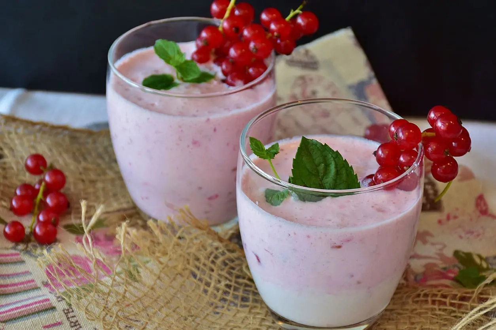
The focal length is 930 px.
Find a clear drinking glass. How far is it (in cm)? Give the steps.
Position in the image: (178, 125)
Edges: (151, 21), (209, 224)
Span in pixels = sqrt((209 - 151)**2 + (224 - 21)**2) = 211 px
Actual span ~ 9.7 cm
Distance = focal length * actual span / span in pixels = 930 * 9.7 / 211 = 42.8 cm
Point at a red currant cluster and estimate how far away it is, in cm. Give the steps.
Position in the image: (432, 142)
Edges: (375, 158), (468, 134)
Span in pixels = sqrt((468 - 375)**2 + (158 - 134)**2) = 96 px
Actual span ~ 3.7 cm
Distance = focal length * actual span / span in pixels = 930 * 3.7 / 96 = 35.8 cm
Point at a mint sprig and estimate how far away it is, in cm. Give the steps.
Position in the image: (310, 170)
Edges: (253, 152), (357, 178)
Span in pixels = sqrt((357 - 253)**2 + (178 - 152)**2) = 107 px
Actual span ~ 4.3 cm
Distance = focal length * actual span / span in pixels = 930 * 4.3 / 107 = 37.4 cm
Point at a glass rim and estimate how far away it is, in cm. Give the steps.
Position in the image: (321, 191)
Edges: (239, 140), (423, 158)
Span in pixels = sqrt((423 - 239)**2 + (158 - 140)**2) = 185 px
Actual span ~ 7.3 cm
Distance = focal length * actual span / span in pixels = 930 * 7.3 / 185 = 36.7 cm
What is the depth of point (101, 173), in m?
0.494
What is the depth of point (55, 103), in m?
0.593
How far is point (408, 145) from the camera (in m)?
0.360
